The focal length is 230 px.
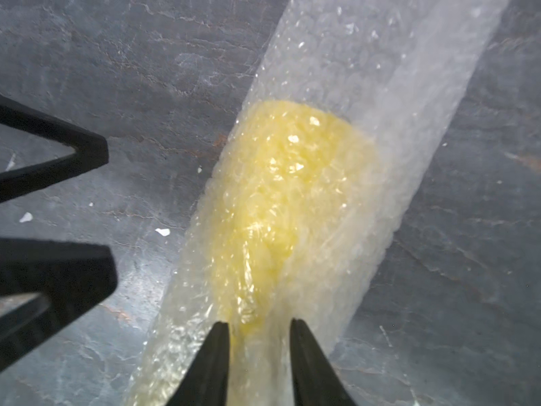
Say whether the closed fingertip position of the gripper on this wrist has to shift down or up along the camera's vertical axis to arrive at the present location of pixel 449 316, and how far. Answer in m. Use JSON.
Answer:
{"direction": "down", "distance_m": 0.027}

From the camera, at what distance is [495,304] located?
0.567 feet

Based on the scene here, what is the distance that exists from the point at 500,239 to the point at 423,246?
56 mm

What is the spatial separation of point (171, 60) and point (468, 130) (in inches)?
9.87

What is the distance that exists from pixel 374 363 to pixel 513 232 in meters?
0.138

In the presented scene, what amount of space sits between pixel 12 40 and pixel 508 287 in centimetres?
45.6

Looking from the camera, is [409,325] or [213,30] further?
[213,30]

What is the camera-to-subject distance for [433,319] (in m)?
0.172

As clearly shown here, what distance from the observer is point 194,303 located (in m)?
0.170

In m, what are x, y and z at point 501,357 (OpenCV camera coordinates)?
(0.164, 0.102, 0.169)

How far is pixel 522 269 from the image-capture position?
0.575 feet

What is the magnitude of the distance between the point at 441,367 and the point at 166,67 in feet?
1.007

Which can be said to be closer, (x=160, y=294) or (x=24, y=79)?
(x=160, y=294)

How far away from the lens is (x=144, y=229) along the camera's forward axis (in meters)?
0.179

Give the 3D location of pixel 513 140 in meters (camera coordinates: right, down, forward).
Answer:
(0.189, -0.045, 0.185)

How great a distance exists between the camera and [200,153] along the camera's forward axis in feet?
0.608

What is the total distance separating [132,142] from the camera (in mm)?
186

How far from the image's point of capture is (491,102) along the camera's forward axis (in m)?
0.188

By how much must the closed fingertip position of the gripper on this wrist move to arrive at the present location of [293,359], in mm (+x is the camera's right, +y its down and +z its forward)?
(12, 3, -12)

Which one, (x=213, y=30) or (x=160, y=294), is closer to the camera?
(x=160, y=294)

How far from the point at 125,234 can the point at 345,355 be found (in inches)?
7.46

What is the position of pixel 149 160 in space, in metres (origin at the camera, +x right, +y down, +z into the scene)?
(-0.101, -0.033, 0.185)

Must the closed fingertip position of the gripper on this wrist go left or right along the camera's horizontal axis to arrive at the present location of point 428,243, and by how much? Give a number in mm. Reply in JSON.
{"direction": "right", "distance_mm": 123}

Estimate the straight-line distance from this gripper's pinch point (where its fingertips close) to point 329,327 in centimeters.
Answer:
9.4

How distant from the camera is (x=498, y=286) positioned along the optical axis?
17.4 cm
